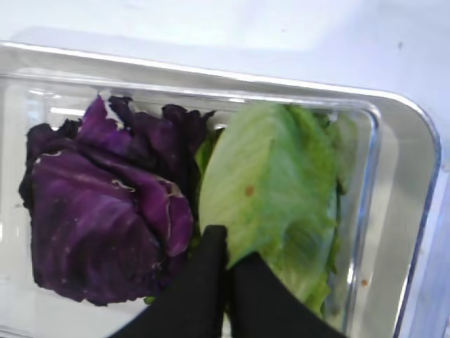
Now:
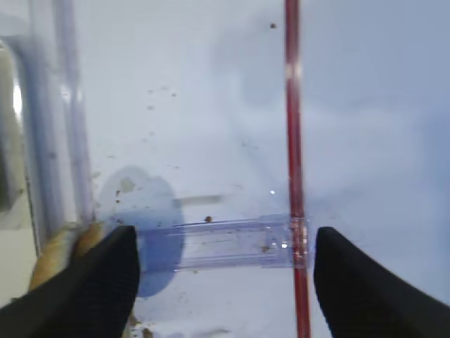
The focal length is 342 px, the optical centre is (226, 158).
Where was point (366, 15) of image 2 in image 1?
out of view
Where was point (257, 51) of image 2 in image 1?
out of view
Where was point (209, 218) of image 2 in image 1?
out of view
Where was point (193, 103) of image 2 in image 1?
out of view
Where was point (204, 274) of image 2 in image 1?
out of view
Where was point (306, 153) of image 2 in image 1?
out of view
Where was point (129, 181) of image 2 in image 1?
out of view
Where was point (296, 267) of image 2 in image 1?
out of view
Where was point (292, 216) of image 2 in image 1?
out of view
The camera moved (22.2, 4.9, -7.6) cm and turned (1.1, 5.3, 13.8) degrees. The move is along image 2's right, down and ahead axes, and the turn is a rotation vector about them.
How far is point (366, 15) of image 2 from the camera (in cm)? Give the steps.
Same point in image 1: out of view, so can't triangulate
Estimated depth ≈ 24.3 cm
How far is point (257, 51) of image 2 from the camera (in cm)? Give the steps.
Same point in image 1: out of view, so can't triangulate
Estimated depth ≈ 25.1 cm
